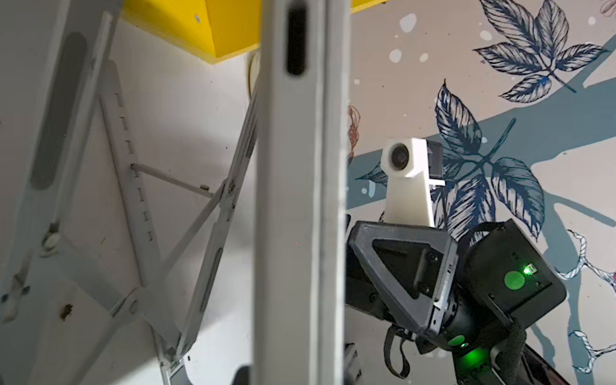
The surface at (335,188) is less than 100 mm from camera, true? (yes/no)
yes

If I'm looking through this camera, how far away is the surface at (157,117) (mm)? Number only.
367

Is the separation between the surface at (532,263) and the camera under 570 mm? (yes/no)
yes

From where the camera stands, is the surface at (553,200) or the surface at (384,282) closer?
surface at (384,282)

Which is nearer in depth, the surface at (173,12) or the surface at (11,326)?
surface at (11,326)

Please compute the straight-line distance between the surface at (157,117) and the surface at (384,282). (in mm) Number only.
226

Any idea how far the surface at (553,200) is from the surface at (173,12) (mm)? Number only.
638

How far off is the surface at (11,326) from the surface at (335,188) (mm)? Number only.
110

